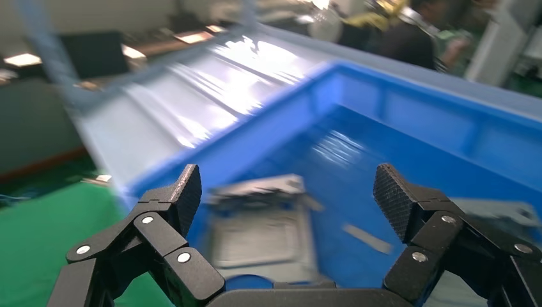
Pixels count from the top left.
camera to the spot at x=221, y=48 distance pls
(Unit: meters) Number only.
0.66
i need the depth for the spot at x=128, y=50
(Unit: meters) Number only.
2.03
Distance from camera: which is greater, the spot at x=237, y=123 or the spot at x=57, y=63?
spot at x=57, y=63
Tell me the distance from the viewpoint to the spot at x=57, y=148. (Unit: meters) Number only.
2.16
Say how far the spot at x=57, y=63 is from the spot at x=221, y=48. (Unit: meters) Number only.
0.33
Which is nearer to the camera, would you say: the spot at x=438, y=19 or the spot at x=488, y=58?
spot at x=488, y=58
